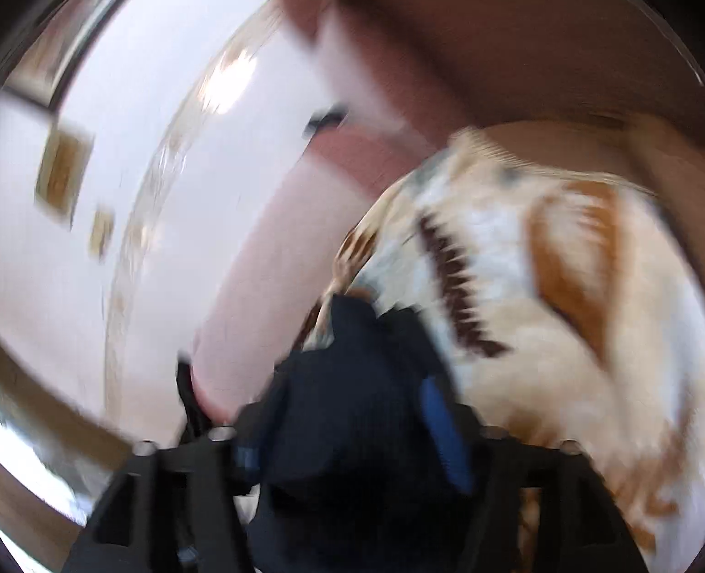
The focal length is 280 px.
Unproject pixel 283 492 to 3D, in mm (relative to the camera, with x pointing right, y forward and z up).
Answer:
(-23, 72, -67)

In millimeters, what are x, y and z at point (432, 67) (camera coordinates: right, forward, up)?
(129, 341, 361)

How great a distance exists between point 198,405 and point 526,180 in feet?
2.62

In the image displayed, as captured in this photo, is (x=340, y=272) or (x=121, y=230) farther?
(x=121, y=230)

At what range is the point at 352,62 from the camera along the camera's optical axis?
36.1 cm

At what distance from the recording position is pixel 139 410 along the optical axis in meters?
0.89

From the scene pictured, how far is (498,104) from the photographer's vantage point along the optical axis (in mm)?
301

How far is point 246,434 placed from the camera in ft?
0.25

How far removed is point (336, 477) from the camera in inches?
3.06

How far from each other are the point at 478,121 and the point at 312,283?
39.6 centimetres

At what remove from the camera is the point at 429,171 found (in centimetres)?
30.1

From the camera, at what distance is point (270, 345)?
510mm

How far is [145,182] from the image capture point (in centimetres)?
57.2

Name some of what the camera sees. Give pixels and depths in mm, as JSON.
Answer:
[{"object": "blanket", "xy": [554, 311], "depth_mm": 143}]

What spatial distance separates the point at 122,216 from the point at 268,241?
0.54 metres

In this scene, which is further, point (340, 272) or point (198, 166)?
point (198, 166)

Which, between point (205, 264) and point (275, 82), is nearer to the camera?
point (275, 82)

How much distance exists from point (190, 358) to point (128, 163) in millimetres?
584
